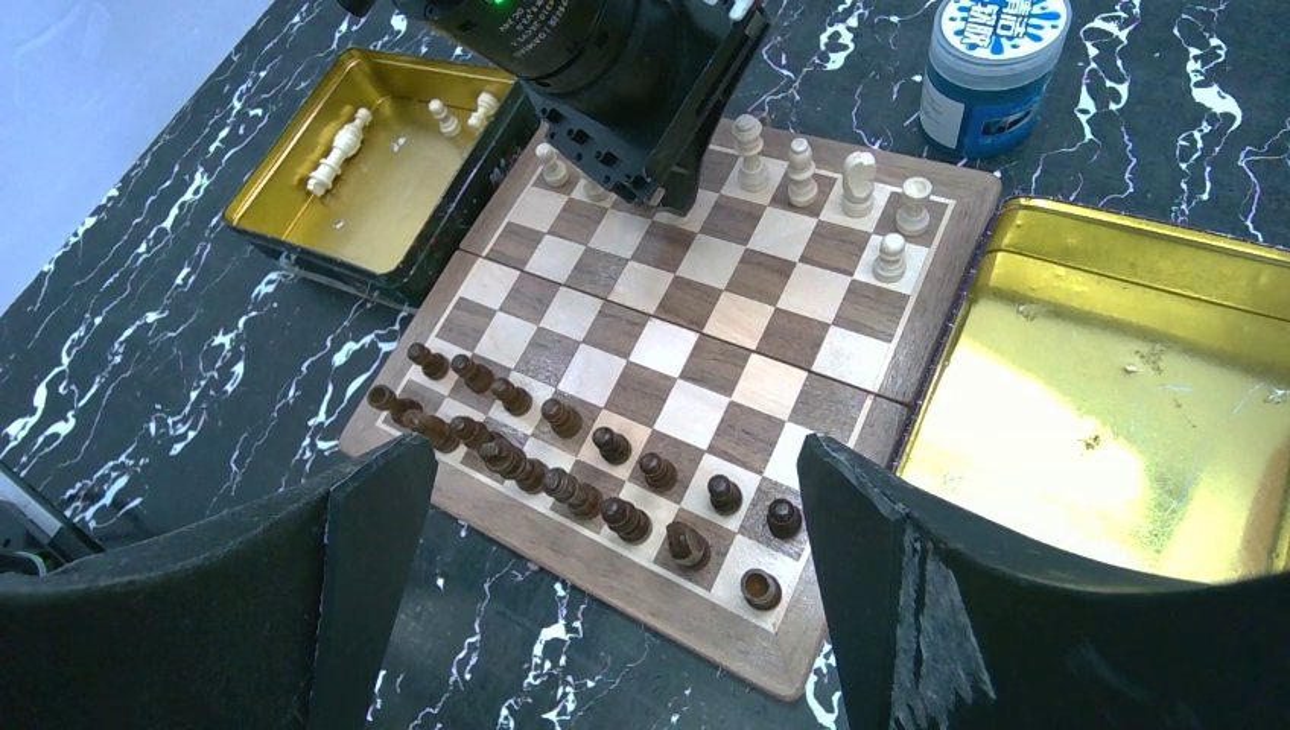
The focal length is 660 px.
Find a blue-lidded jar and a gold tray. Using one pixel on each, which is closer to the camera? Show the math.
Blue-lidded jar: pixel (994, 64), depth ≈ 32.8 cm
Gold tray: pixel (291, 181), depth ≈ 49.4 cm
Comparison: 32.8 < 49.4
Answer: blue-lidded jar
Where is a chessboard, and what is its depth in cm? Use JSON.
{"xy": [688, 350], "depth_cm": 35.3}
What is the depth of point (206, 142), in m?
0.587
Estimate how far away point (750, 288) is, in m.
0.359
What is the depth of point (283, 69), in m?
0.604
